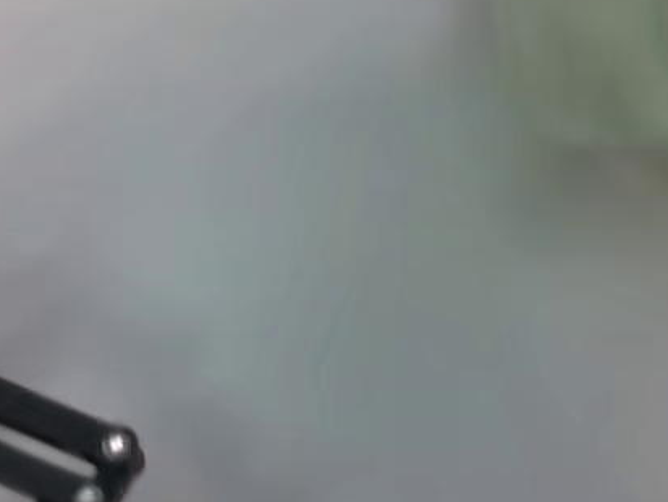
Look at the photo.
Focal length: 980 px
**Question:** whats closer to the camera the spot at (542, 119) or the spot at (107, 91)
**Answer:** Closer: the spot at (542, 119)

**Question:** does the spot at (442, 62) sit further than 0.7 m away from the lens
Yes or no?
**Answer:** no

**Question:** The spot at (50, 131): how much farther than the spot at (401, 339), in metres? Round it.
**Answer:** Close to 0.07 m.

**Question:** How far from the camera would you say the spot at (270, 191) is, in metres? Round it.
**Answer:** It's 0.30 m away.

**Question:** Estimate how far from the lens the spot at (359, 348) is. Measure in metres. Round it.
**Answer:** Maybe 0.26 m.

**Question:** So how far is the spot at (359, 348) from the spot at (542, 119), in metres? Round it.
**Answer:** approx 0.09 m

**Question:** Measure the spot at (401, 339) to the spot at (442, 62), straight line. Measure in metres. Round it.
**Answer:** approx 0.10 m

